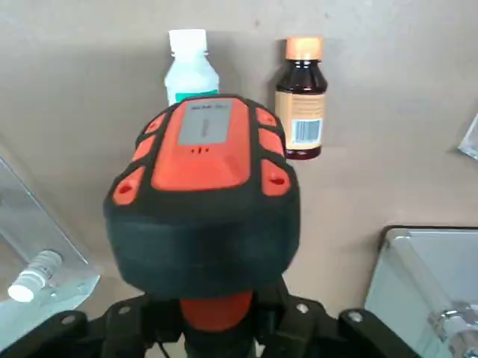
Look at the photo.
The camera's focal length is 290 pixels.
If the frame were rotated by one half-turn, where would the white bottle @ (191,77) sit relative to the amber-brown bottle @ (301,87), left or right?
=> right
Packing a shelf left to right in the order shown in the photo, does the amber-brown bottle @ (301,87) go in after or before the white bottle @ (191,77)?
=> after
